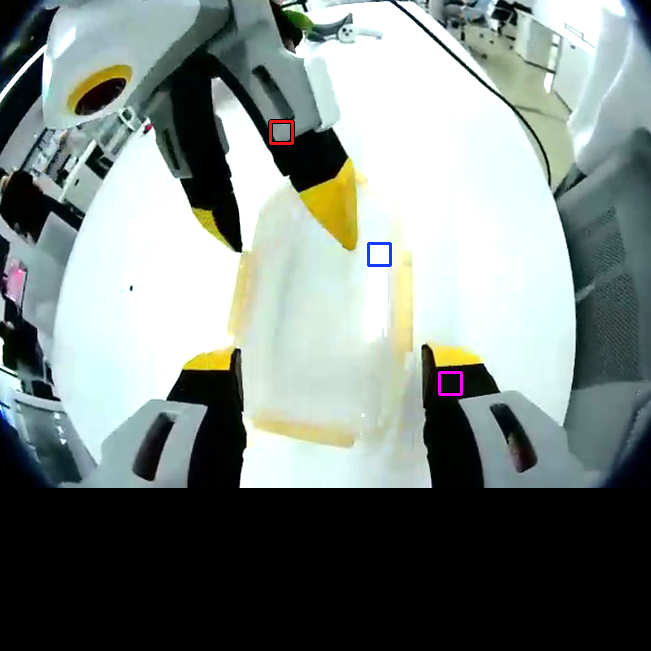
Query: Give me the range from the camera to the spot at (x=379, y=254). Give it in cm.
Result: around 22 cm
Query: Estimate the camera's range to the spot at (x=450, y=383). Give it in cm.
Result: around 7 cm
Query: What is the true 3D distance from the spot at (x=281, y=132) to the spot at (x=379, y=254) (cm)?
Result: around 16 cm
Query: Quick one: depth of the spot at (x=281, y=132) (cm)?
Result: around 9 cm
